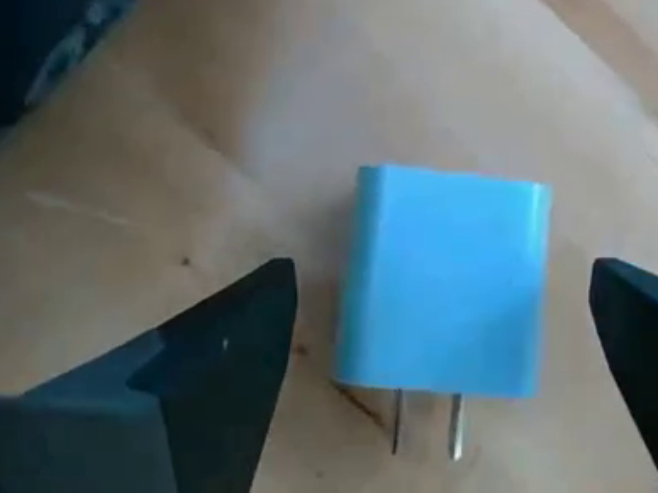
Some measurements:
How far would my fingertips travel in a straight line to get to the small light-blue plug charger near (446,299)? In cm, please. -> 0.7
